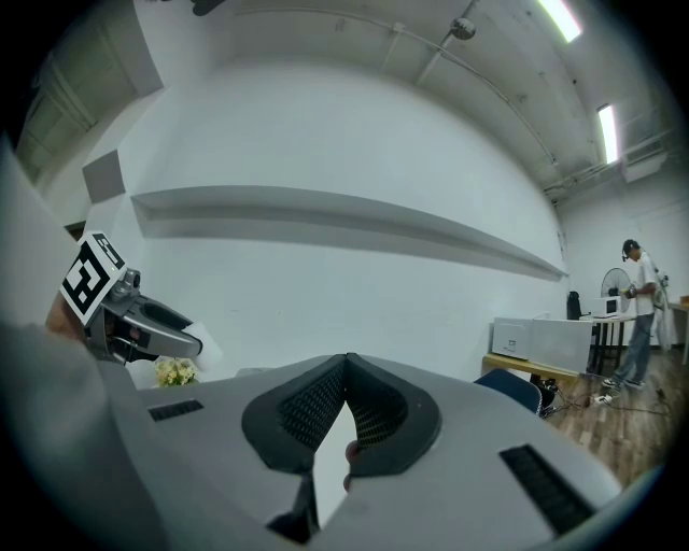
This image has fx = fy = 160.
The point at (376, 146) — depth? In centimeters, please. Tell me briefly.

Approximately 62.5cm.

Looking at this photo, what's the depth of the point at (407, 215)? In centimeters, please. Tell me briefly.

Estimated at 67.0cm.

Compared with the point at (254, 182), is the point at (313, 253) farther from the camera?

Yes.

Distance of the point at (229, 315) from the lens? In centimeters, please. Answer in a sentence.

The point at (229, 315) sits about 54.4cm away.

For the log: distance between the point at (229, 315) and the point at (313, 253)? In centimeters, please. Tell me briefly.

Straight line: 41.8cm.

